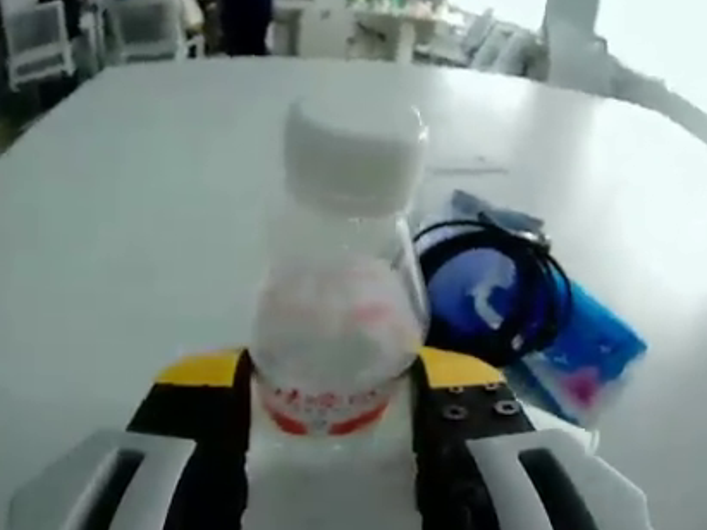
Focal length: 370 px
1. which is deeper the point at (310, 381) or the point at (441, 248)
The point at (441, 248).
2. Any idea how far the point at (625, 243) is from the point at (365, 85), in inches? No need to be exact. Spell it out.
Twenty-two inches.
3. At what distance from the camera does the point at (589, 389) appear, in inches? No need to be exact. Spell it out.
Eight inches.
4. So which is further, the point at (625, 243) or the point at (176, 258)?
The point at (625, 243).
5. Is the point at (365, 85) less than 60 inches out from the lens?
Yep.
